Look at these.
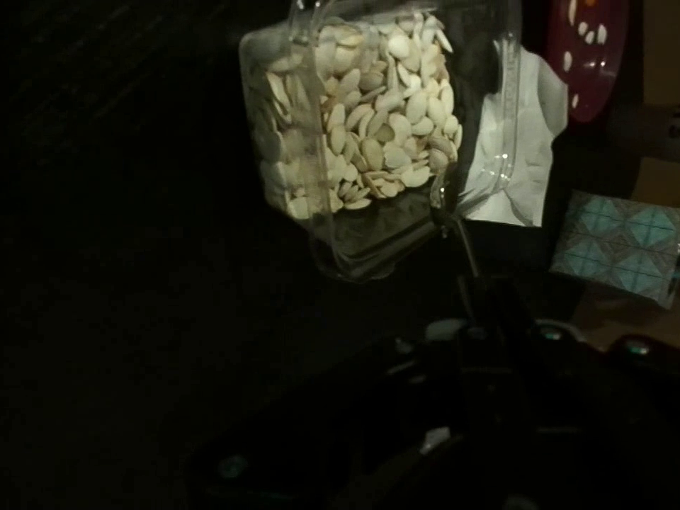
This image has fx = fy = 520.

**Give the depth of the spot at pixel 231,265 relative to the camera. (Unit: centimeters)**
28.9 cm.

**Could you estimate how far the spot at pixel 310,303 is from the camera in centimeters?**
34.0 cm.

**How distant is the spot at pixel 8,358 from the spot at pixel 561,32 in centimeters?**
50.7 cm.

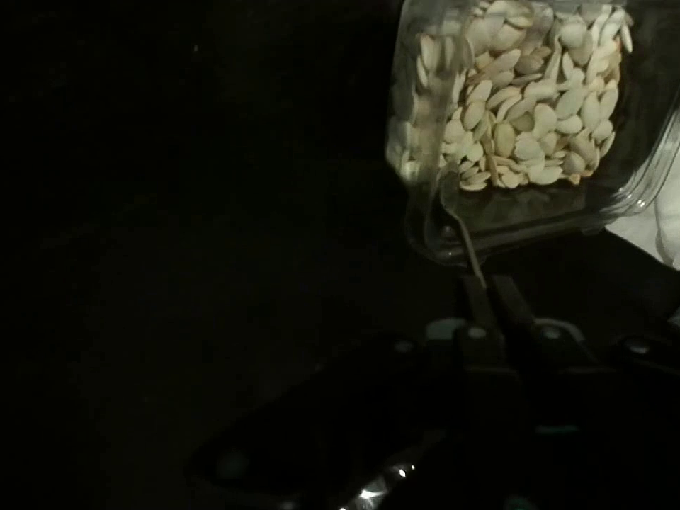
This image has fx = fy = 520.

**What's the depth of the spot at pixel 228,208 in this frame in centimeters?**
26.8 cm.

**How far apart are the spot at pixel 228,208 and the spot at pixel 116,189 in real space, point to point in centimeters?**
5.1 cm.

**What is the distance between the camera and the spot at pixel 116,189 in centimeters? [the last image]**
24.1 cm.

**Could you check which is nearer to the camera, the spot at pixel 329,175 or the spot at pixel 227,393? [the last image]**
The spot at pixel 329,175.

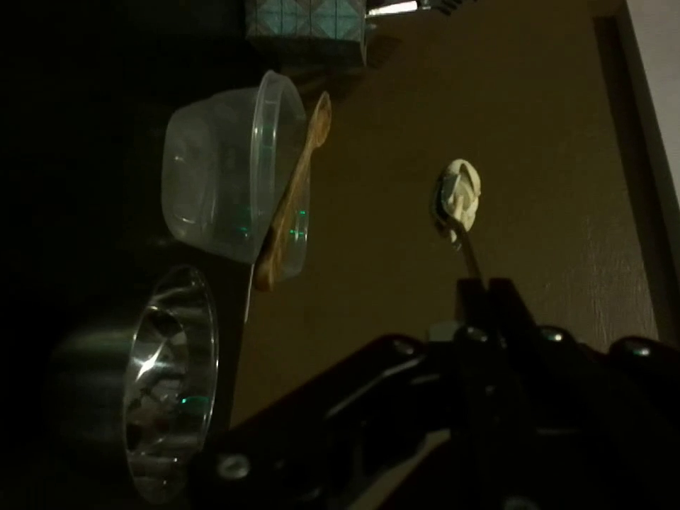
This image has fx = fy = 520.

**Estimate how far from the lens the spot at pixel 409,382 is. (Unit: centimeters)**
11.3 cm.

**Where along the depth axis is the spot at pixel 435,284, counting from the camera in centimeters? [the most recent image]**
63.6 cm.

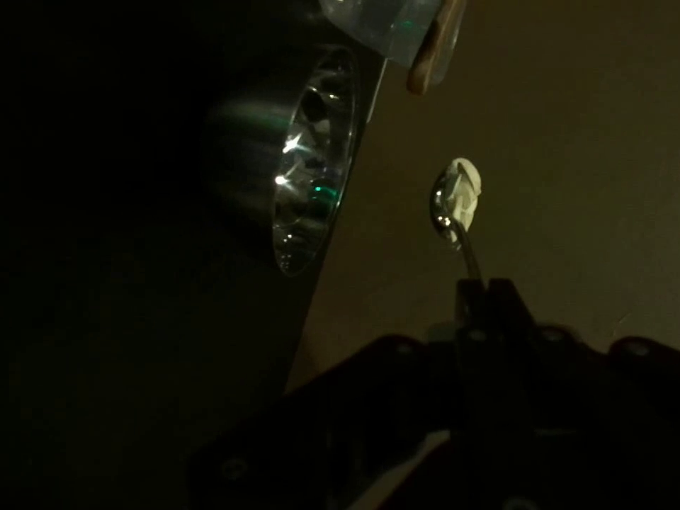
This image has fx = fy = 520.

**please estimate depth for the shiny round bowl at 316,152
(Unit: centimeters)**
30.0 cm.

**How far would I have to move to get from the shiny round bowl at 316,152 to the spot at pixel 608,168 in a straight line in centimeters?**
40.0 cm.

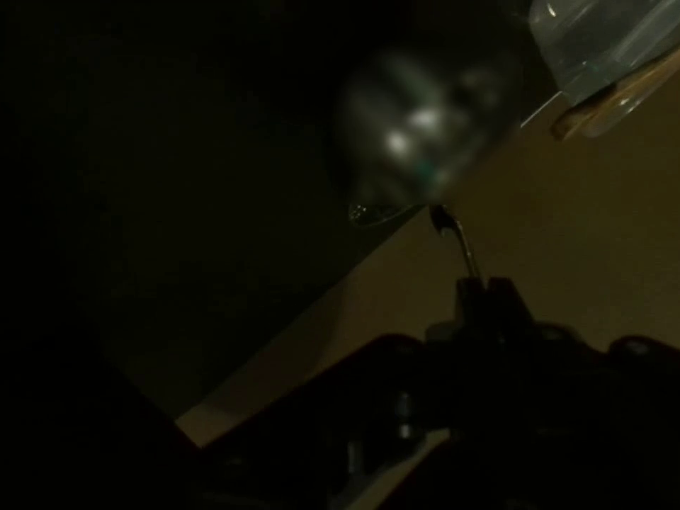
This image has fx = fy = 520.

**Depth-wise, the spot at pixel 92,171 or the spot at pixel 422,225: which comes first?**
The spot at pixel 92,171.

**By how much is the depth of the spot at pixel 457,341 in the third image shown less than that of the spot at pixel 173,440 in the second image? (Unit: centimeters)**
20.9 cm.

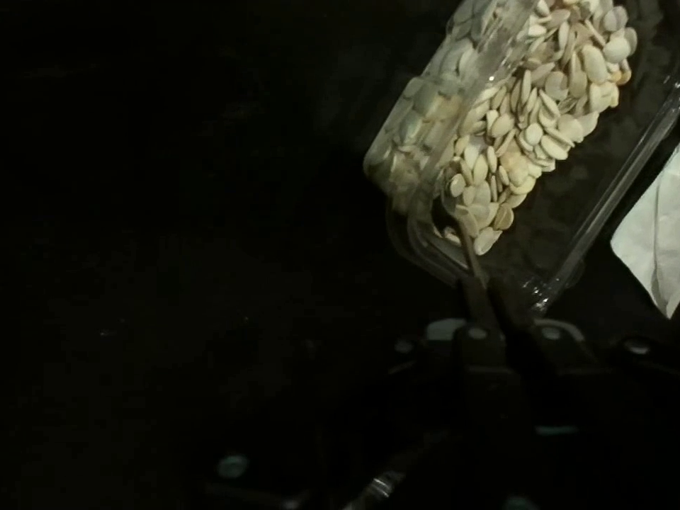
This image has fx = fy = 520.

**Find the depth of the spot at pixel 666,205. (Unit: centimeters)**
41.4 cm.

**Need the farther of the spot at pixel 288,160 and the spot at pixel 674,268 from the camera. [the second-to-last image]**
The spot at pixel 674,268.

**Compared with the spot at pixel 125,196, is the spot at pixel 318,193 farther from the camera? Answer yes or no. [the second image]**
Yes.

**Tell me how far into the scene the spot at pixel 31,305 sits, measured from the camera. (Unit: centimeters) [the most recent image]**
22.6 cm.

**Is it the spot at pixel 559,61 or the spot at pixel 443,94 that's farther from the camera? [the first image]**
The spot at pixel 559,61.

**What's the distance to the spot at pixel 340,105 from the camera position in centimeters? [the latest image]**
25.2 cm.

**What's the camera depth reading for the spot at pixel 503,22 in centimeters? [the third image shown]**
79.5 cm.

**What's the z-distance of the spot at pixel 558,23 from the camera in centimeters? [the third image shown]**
78.6 cm.

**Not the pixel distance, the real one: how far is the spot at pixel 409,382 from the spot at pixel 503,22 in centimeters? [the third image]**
82.3 cm.

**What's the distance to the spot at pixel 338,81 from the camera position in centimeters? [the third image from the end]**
27.3 cm.

